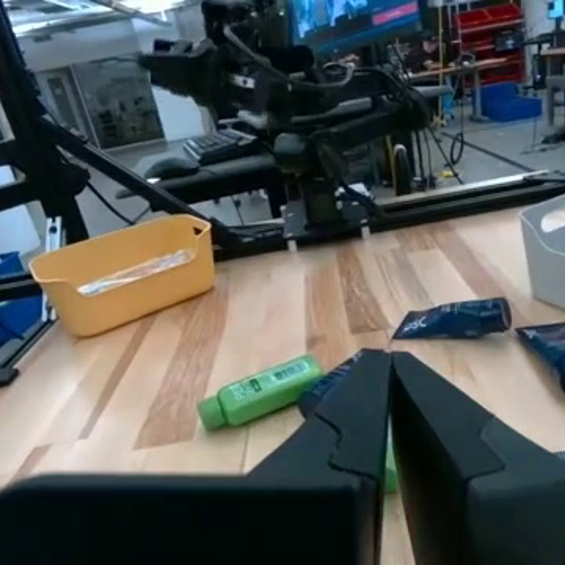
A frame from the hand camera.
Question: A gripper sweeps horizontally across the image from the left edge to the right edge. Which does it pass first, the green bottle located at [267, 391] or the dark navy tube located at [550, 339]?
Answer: the green bottle

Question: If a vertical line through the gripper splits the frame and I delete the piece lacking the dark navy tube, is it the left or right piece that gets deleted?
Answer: left

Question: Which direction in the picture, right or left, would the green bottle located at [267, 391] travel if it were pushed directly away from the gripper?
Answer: left

